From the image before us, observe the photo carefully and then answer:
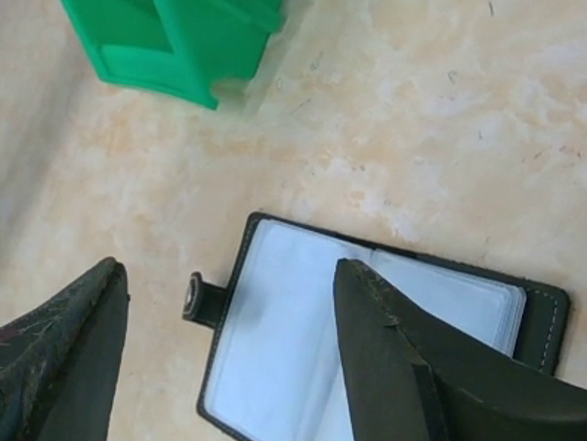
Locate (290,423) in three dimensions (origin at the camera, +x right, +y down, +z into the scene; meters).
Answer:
(-0.002, 0.085, 0.273)

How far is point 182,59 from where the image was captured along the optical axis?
311 mm

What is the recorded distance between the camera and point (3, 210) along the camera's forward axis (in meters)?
0.529

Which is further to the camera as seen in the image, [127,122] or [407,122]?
[127,122]

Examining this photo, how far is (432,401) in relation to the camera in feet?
0.266

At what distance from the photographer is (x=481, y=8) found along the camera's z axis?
26.6 cm

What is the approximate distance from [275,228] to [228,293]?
4.1cm

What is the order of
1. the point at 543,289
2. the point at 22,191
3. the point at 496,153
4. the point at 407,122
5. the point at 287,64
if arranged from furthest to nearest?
1. the point at 22,191
2. the point at 287,64
3. the point at 407,122
4. the point at 496,153
5. the point at 543,289

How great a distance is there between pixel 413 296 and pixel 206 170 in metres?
0.158

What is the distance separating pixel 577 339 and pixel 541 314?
1.3cm

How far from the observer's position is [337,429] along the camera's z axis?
248mm

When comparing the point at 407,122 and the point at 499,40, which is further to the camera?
the point at 407,122

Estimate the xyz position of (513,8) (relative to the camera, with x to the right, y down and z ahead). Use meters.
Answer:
(0.088, -0.085, 0.256)

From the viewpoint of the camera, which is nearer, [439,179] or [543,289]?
[543,289]

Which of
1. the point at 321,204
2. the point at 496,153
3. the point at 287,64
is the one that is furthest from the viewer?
the point at 287,64

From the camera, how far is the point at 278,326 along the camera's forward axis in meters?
0.290

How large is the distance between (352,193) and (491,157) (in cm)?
6.4

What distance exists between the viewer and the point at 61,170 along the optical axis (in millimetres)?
475

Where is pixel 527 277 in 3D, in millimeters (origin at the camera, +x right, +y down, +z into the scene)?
(82, 20, 232)

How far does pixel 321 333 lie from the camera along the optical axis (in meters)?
0.272

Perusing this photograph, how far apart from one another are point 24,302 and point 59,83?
180mm

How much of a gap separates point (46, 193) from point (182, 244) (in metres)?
0.180

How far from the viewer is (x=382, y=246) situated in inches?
10.60
